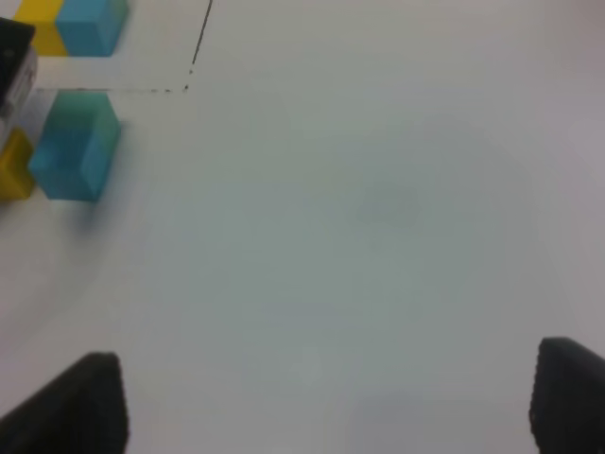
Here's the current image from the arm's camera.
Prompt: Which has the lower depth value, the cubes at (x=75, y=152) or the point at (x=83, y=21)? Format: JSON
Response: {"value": "cubes"}

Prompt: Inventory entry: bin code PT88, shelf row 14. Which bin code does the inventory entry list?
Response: The bin code listed is PT88.

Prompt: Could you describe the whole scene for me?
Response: A pale, smooth surface fills most of the view and is largely empty. A few blue and yellow blocks sit near the left edge, next to a dark object that is only partly visible. Two blurry dark shapes, likely the gripper's fingers, show in the bottom corners.

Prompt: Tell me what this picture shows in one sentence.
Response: It shows a mostly bare pale surface with some blue and yellow blocks at the left and dark gripper fingertips in the lower corners.

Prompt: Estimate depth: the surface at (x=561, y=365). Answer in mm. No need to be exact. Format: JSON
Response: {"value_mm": 106}

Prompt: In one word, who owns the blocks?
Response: Unknown

